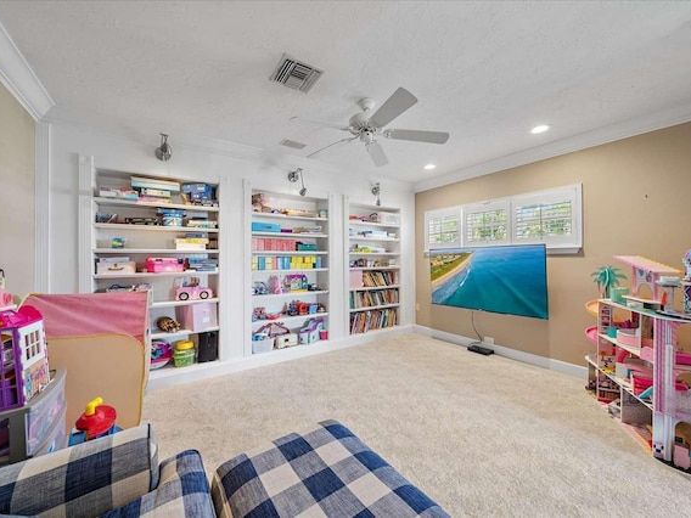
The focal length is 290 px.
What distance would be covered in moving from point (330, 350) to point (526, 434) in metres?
2.34

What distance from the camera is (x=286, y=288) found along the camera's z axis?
3.76m

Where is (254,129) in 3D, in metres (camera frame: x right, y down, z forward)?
(-0.88, -1.24, 2.76)

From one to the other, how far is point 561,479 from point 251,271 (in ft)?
9.96

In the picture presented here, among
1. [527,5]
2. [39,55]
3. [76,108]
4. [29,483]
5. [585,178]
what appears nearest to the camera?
[29,483]

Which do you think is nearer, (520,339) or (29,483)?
(29,483)

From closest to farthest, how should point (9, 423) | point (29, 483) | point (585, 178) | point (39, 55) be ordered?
point (29, 483) < point (9, 423) < point (39, 55) < point (585, 178)

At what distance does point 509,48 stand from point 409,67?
0.57m

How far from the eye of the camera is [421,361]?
3.40 m

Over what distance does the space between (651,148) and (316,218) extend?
333 centimetres

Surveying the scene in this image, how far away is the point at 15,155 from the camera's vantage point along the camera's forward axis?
1992 millimetres

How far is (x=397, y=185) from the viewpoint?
4618 millimetres

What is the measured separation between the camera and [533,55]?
1.80 m

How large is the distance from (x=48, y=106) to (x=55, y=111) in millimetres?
111

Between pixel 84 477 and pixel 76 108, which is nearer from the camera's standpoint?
pixel 84 477

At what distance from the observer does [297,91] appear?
6.99 feet

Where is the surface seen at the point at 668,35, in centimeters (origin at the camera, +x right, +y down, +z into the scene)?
(180, -125, 166)

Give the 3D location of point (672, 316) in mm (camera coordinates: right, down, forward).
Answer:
(1932, 343, 1763)

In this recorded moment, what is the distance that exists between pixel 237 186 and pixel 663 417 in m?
3.88

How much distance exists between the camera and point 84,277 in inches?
99.2

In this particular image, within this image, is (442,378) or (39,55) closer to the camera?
(39,55)

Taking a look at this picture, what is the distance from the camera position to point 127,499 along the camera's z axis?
87 cm

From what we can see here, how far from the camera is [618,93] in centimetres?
221
